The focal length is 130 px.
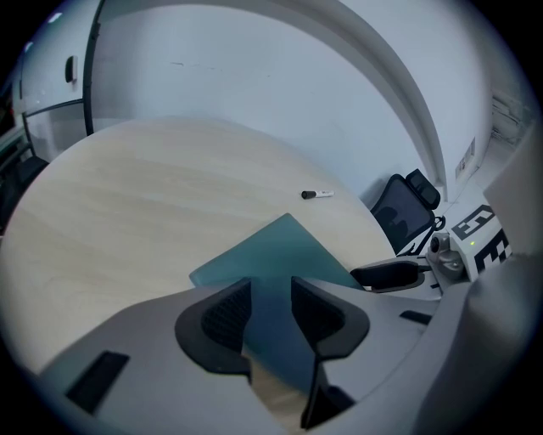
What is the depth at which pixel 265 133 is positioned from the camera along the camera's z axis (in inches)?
25.96

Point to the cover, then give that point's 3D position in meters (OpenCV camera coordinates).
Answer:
(279, 254), at (0.008, 0.044, 0.145)

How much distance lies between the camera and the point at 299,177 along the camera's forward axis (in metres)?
0.36

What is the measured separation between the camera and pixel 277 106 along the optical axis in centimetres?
55.8

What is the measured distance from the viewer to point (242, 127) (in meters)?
0.57

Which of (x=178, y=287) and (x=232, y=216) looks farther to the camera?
(x=232, y=216)

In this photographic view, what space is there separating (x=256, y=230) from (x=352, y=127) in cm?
93.4

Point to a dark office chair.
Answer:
(408, 204)

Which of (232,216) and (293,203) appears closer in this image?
(232,216)

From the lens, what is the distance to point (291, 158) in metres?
0.48

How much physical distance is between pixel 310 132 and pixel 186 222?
0.81 metres

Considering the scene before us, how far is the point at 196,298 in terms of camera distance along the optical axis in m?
0.07

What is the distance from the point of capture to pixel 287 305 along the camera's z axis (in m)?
0.12

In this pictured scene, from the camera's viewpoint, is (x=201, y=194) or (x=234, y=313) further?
(x=201, y=194)

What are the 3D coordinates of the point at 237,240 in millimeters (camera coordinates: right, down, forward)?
(-42, 30, 150)

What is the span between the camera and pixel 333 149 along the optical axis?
0.76 m

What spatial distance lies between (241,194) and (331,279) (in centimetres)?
18.5

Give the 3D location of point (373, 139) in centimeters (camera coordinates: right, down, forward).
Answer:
(73.7, -55.9, 70.8)

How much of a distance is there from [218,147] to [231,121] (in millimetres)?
445
